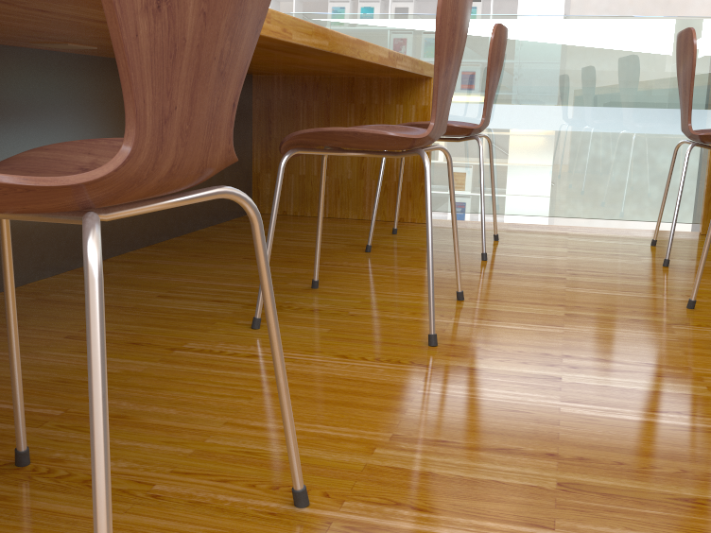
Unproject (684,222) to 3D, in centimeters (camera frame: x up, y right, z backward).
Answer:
(17, 127, -325)

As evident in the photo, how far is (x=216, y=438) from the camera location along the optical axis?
1125 millimetres

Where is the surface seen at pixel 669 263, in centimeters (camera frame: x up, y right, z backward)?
(1, 96, -256)

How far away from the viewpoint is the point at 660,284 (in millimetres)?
2232

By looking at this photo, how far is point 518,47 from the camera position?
10.6 feet

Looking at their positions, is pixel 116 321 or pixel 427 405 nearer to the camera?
pixel 427 405

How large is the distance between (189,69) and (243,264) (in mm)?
1729

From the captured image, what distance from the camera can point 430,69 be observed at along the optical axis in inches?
123

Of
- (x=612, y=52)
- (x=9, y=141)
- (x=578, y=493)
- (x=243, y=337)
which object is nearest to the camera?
(x=578, y=493)

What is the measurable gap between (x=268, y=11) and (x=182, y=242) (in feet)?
4.43

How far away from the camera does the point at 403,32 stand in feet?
10.8

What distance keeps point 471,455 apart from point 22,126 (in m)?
1.40

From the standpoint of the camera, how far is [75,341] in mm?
1559

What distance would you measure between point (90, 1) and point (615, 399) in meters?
0.95

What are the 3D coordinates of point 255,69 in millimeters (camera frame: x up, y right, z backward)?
(671, -340, -2868)

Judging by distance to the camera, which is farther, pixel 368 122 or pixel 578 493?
pixel 368 122

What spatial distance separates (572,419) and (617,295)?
0.93 meters

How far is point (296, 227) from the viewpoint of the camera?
3098 millimetres

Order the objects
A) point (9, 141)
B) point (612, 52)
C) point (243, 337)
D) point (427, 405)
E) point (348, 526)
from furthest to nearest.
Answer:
point (612, 52) > point (9, 141) > point (243, 337) > point (427, 405) > point (348, 526)

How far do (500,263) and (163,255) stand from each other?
0.99 metres

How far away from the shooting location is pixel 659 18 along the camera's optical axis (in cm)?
313

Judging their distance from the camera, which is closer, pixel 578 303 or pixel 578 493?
pixel 578 493

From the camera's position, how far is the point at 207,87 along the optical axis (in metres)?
0.69
